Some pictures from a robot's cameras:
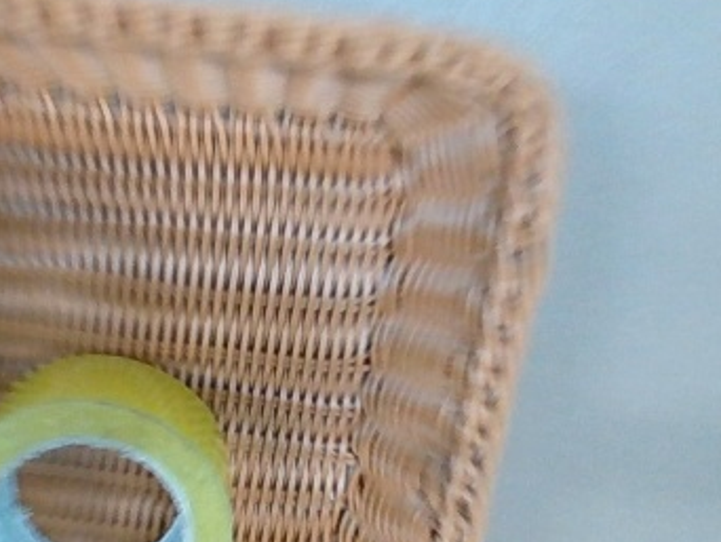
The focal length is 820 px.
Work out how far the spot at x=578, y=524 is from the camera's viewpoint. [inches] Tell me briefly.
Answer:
Roughly 14.4 inches from the viewpoint.
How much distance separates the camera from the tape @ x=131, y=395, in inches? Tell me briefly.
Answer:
Depth: 11.4 inches.
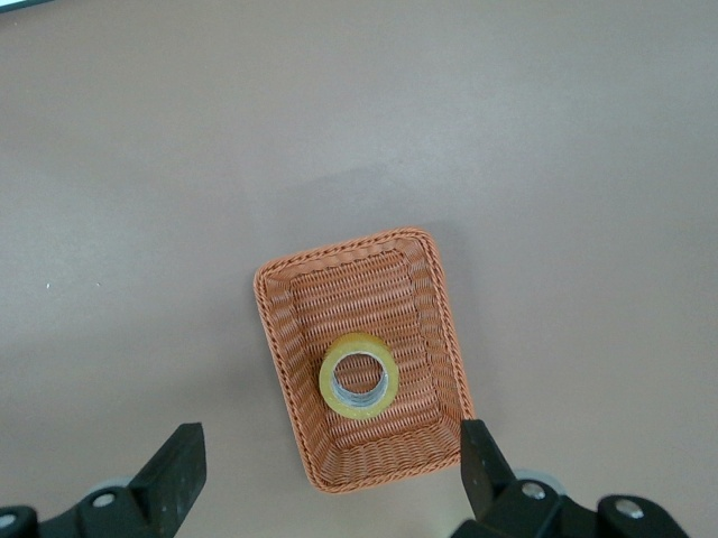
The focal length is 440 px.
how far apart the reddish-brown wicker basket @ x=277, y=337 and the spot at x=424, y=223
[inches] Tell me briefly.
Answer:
Around 10.1 inches, point to point.
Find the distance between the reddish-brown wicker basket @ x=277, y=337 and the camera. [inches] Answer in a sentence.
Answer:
The depth is 22.9 inches.
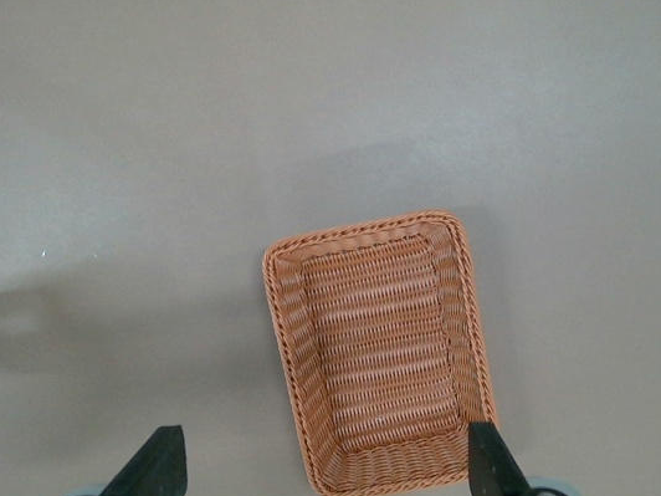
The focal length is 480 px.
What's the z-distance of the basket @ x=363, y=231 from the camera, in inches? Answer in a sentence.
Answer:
Its depth is about 22.6 inches.
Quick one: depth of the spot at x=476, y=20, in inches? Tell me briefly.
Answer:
Depth: 22.7 inches.
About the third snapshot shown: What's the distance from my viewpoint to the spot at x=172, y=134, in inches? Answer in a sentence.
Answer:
It's roughly 24.8 inches from the lens.
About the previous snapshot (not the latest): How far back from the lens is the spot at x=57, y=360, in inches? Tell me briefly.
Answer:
Estimated at 25.0 inches.
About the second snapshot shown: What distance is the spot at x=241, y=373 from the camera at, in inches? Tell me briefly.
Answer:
Somewhere near 25.2 inches.
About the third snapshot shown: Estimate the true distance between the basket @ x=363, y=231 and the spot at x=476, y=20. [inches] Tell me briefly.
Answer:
Approximately 11.5 inches.
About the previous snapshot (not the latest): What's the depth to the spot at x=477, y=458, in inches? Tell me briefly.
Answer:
Maybe 4.9 inches.
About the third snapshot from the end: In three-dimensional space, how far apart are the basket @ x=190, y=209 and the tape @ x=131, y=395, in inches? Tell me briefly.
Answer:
About 2.9 inches.
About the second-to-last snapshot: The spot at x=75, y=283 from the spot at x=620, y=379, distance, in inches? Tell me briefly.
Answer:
32.0 inches
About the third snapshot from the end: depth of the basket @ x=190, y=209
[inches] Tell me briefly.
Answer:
Estimated at 12.0 inches.
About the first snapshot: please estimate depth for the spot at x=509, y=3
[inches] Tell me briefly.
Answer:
12.1 inches from the camera.
